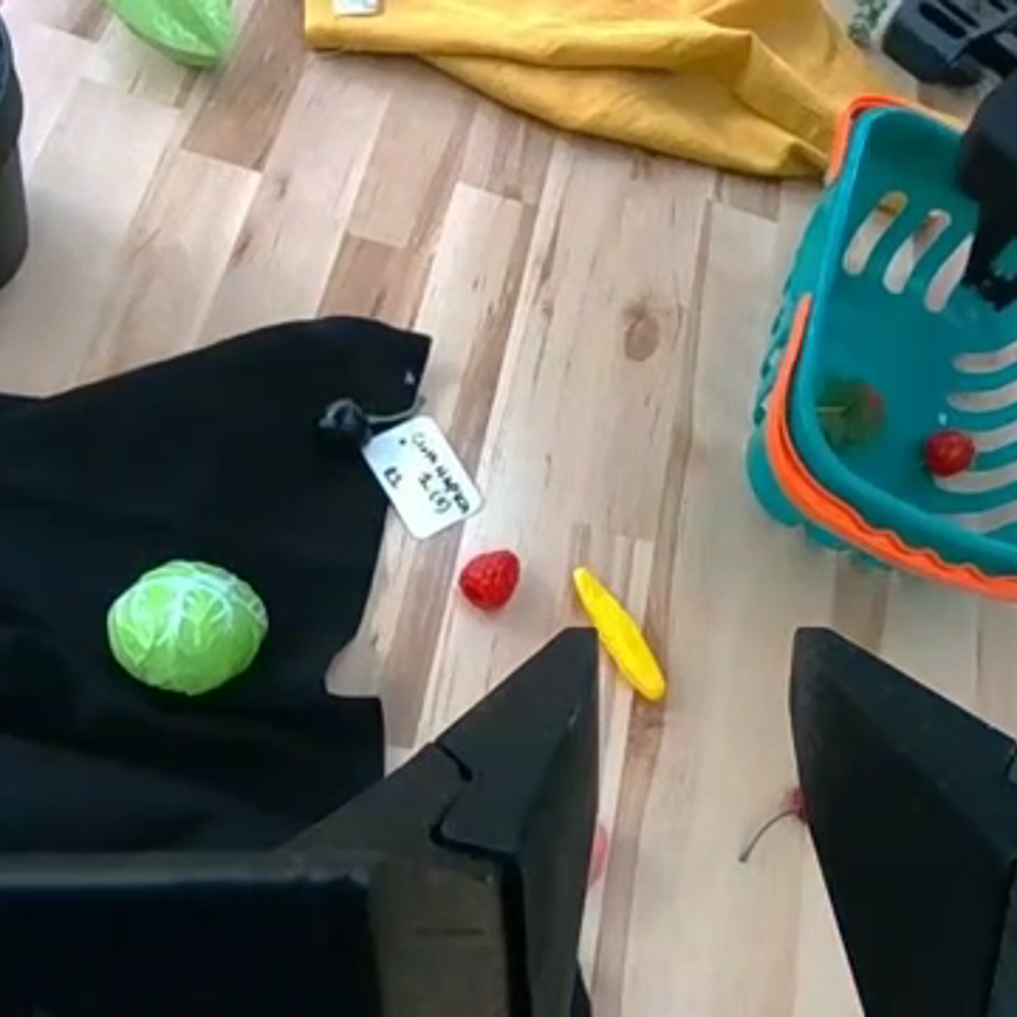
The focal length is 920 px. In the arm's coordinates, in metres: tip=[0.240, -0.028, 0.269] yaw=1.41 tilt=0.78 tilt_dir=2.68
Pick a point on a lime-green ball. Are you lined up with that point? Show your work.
Lime-green ball: at (185, 622)
Where the gripper would land if it went straight down: (450, 824)
Gap right in the picture ≈ -0.102 m
Gap up in the picture ≈ 0.062 m
Picture right, in the arm's axes = (cos(yaw), sin(yaw)) = (cos(1.41), sin(1.41)) = (0.160, 0.987)
Picture up, in the arm's axes = (-sin(yaw), cos(yaw)) = (-0.987, 0.160)
Move = gap right × picture right + gap up × picture up = -0.102 × (0.160, 0.987) + 0.062 × (-0.987, 0.160) = (-0.078, -0.091) m
Target = tip + move = (0.240, -0.028) + (-0.078, -0.091) = (0.162, -0.119) m
Length of the move = √((-0.078)² + (-0.091)²) = 0.120 m
Lined up (within 0.02 m)? 0.120 ≥ 0.02, so no
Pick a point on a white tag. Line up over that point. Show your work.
White tag: at (419, 478)
Where the gripper would land if it went straight down: (450, 824)
Gap right in the picture ≈ -0.025 m
Gap up in the picture ≈ 0.146 m
Picture right, in the arm's axes = (cos(yaw), sin(yaw)) = (cos(1.41), sin(1.41)) = (0.160, 0.987)
Picture up, in the arm's axes = (-sin(yaw), cos(yaw)) = (-0.987, 0.160)
Move = gap right × picture right + gap up × picture up = -0.025 × (0.160, 0.987) + 0.146 × (-0.987, 0.160) = (-0.148, -0.001) m
Target = tip + move = (0.240, -0.028) + (-0.148, -0.001) = (0.092, -0.029) m
Length of the move = √((-0.148)² + (-0.001)²) = 0.148 m
Lined up before moving (within 0.02 m)? 0.148 ≥ 0.02, so no
